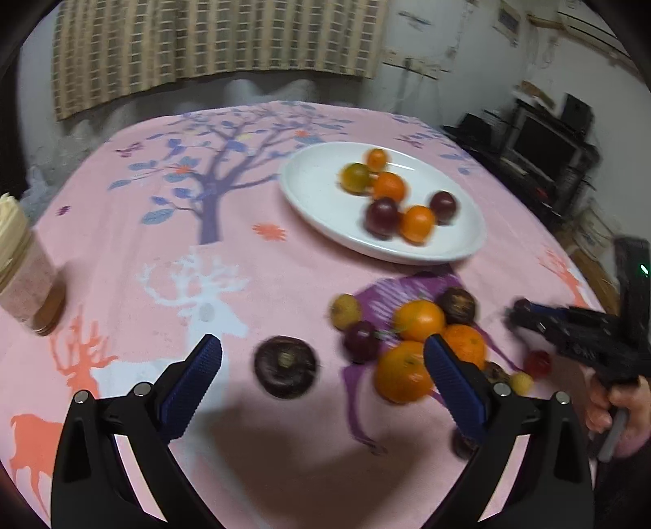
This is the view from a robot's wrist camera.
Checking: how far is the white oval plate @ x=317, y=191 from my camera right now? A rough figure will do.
Estimated at 292 mm.
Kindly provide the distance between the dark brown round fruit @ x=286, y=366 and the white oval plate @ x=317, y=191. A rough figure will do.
Roughly 214 mm in a straight line.
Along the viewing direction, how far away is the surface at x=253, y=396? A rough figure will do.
Looks like 142 mm.
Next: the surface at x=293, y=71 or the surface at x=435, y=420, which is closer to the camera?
That would be the surface at x=435, y=420.
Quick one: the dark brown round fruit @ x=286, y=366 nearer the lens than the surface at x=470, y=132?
Yes
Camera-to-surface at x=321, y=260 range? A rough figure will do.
224 mm from the camera.
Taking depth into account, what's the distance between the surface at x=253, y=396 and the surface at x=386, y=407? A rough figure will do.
Roughly 89 mm.
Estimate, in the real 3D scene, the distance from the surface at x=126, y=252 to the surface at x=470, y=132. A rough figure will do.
Looks like 1399 mm.
